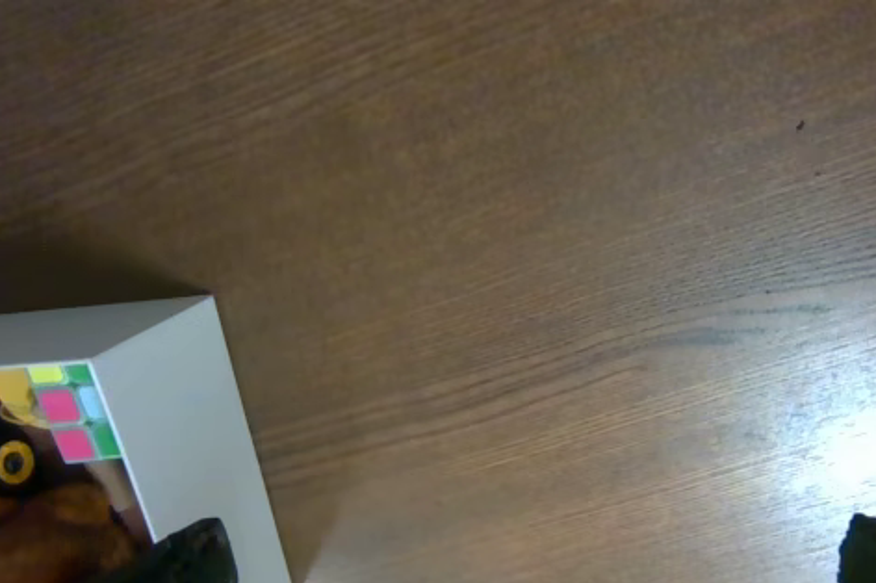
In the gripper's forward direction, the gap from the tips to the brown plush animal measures 15.3 cm.
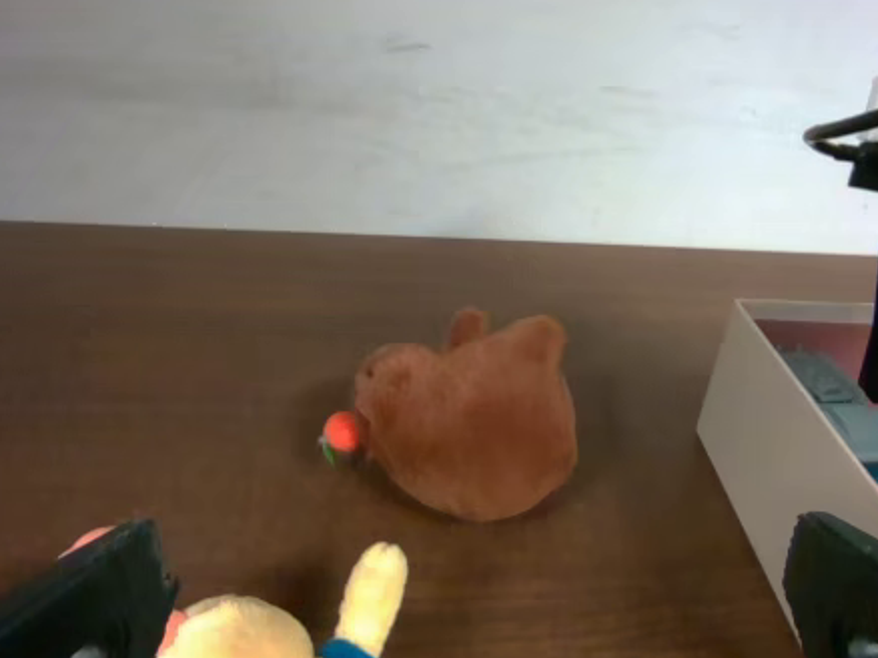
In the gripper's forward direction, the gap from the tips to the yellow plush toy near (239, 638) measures 6.4 cm.
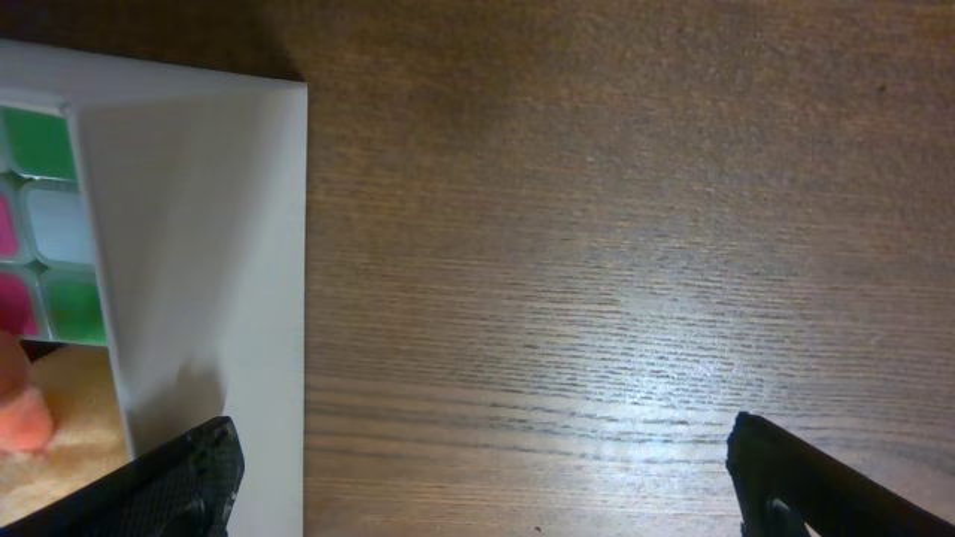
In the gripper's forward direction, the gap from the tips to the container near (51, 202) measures 1.9 cm.
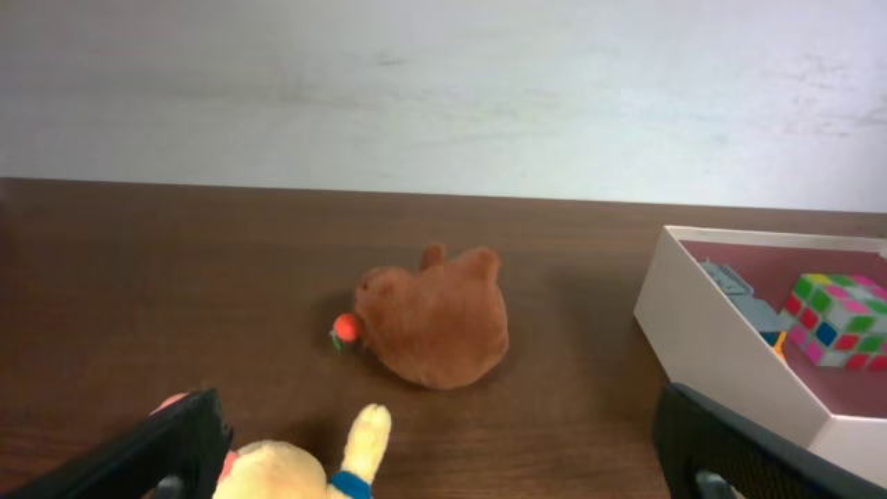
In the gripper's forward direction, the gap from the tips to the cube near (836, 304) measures 22.5 cm.
